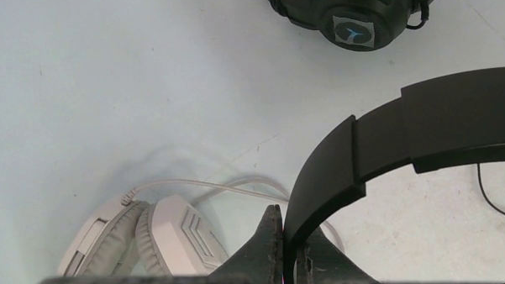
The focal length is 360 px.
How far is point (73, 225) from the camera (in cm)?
43.1
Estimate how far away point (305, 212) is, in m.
0.093
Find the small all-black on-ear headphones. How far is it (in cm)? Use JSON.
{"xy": [358, 3], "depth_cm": 32.7}
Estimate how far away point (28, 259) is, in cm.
43.3
